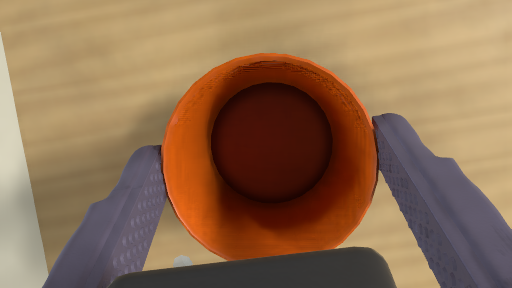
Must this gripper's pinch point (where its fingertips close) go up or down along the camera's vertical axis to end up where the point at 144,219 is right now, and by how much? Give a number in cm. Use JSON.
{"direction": "down", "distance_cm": 2.0}

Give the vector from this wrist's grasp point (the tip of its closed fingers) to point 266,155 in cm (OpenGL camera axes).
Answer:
(0.1, -0.3, -5.8)

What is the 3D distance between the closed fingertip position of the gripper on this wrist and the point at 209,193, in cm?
4.4

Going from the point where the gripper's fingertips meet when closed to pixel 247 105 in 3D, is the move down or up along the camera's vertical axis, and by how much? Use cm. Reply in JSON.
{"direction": "up", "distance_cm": 2.1}

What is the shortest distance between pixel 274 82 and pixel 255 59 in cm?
6.9

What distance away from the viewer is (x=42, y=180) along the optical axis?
1.026ft

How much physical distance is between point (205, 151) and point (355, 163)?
0.07m

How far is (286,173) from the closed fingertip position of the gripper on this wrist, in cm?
6.0

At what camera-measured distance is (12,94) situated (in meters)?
0.31

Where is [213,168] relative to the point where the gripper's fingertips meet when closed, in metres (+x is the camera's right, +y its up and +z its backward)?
(-0.025, -0.010, -0.054)

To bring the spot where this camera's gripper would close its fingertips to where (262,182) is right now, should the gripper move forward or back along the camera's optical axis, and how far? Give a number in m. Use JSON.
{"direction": "forward", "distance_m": 0.059}

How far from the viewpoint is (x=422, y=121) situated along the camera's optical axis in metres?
0.30

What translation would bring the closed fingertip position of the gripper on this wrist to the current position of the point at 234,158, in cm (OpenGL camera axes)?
(-1.5, -0.5, -5.9)

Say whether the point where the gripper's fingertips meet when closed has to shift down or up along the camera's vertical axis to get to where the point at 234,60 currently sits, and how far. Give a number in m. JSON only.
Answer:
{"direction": "up", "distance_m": 0.031}

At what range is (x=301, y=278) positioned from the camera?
0.05 meters

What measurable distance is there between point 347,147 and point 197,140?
0.07m

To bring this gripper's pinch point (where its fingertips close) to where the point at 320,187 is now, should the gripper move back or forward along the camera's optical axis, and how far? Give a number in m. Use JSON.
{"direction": "forward", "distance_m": 0.049}

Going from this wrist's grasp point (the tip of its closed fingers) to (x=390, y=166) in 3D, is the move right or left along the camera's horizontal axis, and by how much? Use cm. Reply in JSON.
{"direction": "right", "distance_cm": 3.7}

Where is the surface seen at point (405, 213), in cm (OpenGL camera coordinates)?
(4.2, -2.0, -12.9)

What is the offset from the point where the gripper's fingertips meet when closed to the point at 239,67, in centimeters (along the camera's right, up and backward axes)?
(-1.0, 3.0, 0.5)
